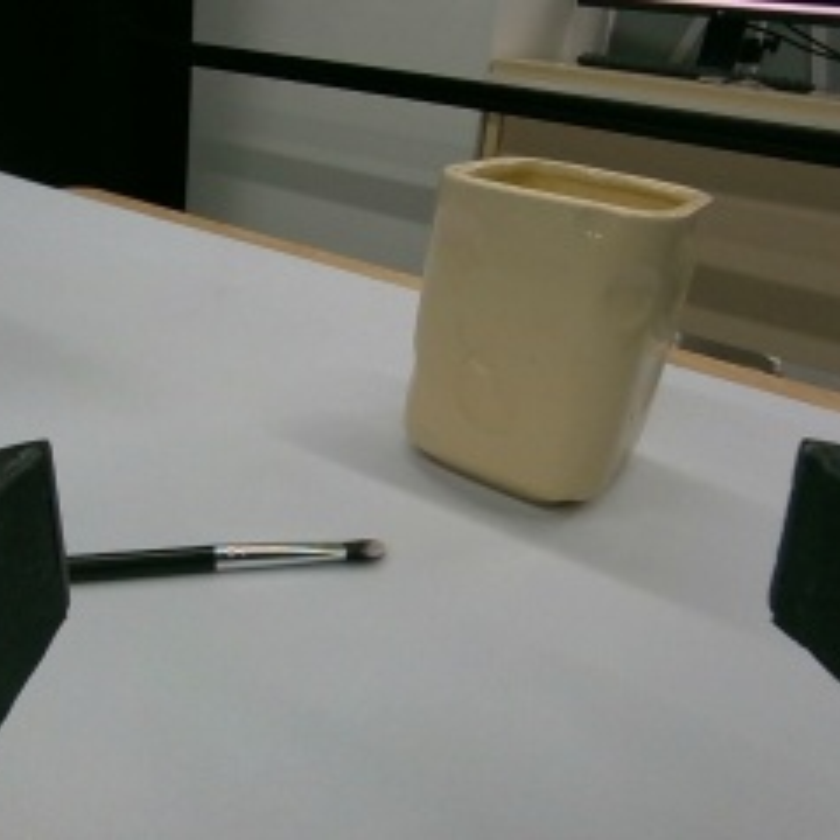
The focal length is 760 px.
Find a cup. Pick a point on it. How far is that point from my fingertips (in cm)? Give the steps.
Where the fingertips would meet: pixel (411, 477), depth ≈ 11.2 cm
Cup: pixel (551, 330), depth ≈ 24.3 cm
Forward = object depth - fingertip depth = 24.3 - 11.2 = 13.1 cm
Right of the fingertips ≈ 5.5 cm
Down from the fingertips ≈ -3.7 cm
Straight-line distance = √(forward² + right² + down²) = √(13.1² + 5.5² + (-3.7)²) = 14.7 cm
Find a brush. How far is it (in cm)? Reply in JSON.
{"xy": [225, 561], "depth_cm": 23.0}
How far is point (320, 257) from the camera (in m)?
0.61
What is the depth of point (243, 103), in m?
1.74
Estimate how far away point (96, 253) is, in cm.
49.8
